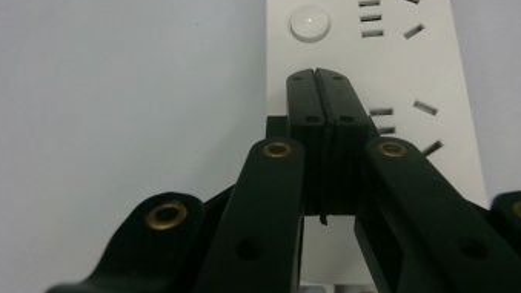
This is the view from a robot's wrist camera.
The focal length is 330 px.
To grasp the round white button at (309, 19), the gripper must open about 1.5 cm.
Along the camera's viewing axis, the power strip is 12.8 cm out.
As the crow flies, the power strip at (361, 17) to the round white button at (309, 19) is 2.0 cm.
